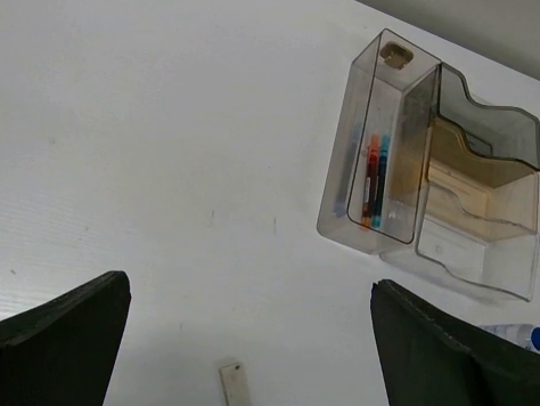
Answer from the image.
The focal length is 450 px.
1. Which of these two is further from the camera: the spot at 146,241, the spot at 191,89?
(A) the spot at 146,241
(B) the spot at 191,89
B
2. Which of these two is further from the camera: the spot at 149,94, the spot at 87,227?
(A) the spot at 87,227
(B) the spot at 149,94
B
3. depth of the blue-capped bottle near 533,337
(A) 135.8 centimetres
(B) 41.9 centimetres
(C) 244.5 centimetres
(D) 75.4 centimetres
B
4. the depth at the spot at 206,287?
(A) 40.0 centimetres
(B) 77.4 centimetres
A
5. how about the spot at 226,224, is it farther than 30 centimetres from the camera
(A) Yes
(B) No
A
